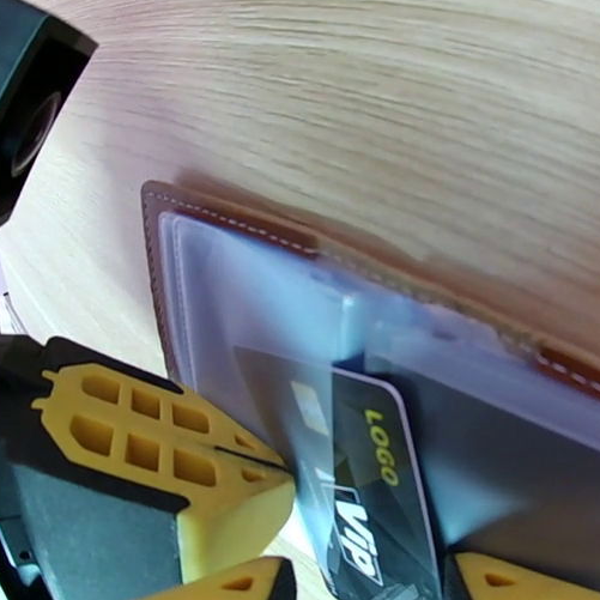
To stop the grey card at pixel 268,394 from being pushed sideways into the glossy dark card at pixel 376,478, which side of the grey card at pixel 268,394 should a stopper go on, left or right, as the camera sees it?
right
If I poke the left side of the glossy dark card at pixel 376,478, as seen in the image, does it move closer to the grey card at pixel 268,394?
no
